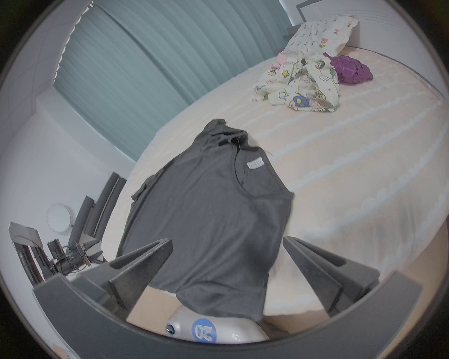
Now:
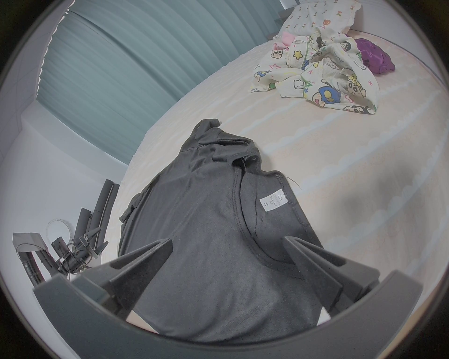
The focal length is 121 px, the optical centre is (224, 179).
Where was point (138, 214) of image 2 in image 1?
[150, 192]
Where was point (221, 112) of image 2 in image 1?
[227, 114]
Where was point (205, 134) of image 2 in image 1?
[214, 128]
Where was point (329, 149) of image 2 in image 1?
[294, 134]
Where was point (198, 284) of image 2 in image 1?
[199, 223]
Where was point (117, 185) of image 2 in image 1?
[123, 179]
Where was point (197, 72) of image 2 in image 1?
[209, 80]
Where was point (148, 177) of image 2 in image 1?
[162, 163]
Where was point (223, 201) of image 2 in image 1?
[223, 167]
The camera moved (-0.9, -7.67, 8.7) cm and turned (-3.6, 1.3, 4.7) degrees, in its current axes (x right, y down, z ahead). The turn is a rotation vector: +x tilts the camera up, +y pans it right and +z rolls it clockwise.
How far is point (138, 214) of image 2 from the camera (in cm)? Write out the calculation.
In image 1: (150, 192)
Lens distortion: too large to triangulate
Depth by eye ≈ 34.4 cm
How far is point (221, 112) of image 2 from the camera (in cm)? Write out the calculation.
In image 1: (227, 114)
Lens distortion: too large to triangulate
Depth by eye ≈ 33.3 cm
